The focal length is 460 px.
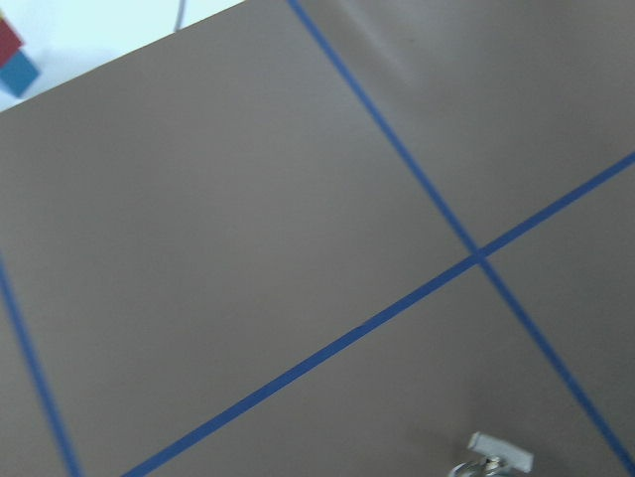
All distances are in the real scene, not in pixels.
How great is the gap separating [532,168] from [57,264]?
0.489 m

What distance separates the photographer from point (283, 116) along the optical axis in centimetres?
49.8

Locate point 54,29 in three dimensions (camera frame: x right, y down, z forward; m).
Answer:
(-0.363, -0.291, 0.631)

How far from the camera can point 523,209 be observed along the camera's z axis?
0.470 metres

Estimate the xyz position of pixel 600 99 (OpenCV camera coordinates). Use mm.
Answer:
(317, -157, 513)

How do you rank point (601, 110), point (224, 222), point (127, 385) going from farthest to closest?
point (601, 110)
point (224, 222)
point (127, 385)

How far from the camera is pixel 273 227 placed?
45.9cm

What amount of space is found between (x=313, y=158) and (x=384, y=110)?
0.320ft

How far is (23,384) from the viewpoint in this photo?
1.338ft

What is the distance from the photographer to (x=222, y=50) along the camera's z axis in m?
0.523

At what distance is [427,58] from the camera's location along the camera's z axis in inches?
20.69

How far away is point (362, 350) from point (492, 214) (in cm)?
19.2

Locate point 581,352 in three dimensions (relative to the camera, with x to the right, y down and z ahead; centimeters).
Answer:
(24.5, 10.4, 42.6)

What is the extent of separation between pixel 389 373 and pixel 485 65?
36.0cm

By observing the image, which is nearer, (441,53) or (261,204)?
(261,204)

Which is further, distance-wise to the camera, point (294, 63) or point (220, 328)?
point (294, 63)

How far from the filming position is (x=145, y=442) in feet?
1.297

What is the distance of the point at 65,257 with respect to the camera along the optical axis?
445mm

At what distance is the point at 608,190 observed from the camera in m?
0.478

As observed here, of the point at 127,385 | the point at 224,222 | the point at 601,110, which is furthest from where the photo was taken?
the point at 601,110

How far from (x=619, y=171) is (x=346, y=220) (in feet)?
0.970

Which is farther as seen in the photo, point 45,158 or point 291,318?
point 45,158

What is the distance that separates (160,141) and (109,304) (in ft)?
0.574
